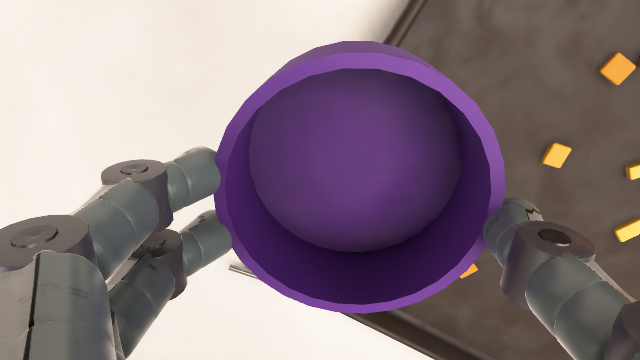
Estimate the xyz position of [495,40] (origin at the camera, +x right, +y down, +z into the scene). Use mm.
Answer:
(131, -104, 287)

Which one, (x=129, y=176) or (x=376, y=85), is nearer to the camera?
(x=129, y=176)

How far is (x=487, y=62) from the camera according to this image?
0.294 meters

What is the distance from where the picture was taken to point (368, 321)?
372 millimetres

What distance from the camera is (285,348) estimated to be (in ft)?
1.448

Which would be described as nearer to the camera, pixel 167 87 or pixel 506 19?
pixel 506 19

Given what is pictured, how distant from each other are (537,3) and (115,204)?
30.5cm

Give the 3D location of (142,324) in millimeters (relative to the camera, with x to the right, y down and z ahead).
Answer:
(-43, 35, 93)

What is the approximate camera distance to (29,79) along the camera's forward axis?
33.2 centimetres

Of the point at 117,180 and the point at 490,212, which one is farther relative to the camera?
the point at 490,212

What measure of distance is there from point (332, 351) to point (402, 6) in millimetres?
360

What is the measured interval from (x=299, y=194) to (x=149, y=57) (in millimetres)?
233

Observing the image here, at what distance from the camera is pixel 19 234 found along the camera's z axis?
0.233 feet

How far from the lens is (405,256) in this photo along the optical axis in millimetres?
153

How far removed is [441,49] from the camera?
29.3cm

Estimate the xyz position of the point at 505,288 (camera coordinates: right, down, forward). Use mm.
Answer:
(51, 30, 106)

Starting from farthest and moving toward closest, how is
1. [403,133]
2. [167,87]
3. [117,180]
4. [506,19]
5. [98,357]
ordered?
[167,87]
[506,19]
[403,133]
[117,180]
[98,357]

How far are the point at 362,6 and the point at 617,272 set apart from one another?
1.105 ft

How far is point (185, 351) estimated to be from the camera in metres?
0.456

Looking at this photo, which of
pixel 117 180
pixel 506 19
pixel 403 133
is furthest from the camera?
pixel 506 19

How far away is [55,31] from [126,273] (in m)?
0.306

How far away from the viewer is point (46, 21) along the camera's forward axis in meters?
0.310

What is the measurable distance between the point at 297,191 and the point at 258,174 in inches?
0.67
